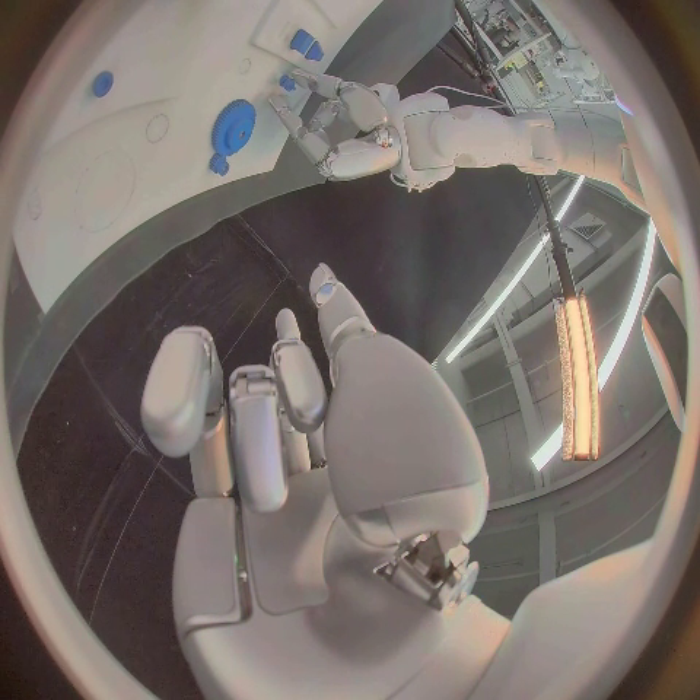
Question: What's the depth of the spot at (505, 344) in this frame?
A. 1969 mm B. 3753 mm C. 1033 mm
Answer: A

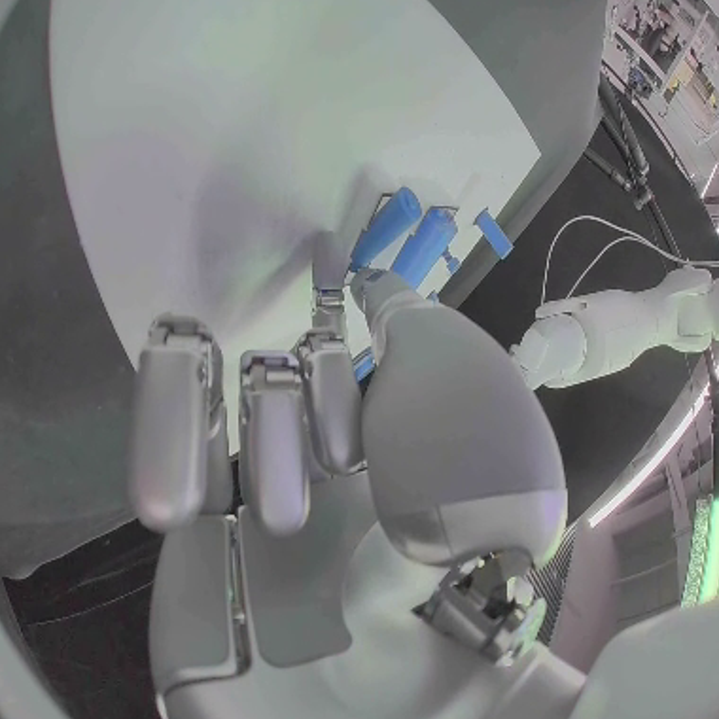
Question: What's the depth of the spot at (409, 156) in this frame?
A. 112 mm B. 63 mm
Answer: A

